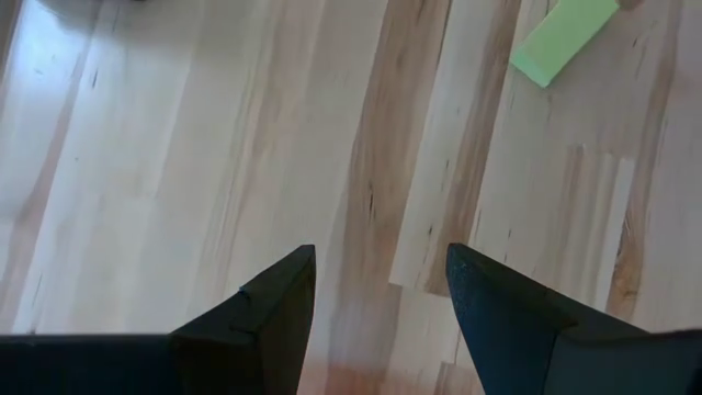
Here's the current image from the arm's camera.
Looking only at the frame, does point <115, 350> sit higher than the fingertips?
No.
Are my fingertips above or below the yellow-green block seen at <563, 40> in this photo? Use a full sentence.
In the photo, the fingertips are below the yellow-green block seen at <563, 40>.
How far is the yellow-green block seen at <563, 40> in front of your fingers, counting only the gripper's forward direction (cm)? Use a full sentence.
The along-axis distance from the fingertips to the yellow-green block seen at <563, 40> works out to 14.2 centimetres.
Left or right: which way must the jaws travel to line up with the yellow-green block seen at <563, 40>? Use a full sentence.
Relative to the gripper, the yellow-green block seen at <563, 40> is on the right.
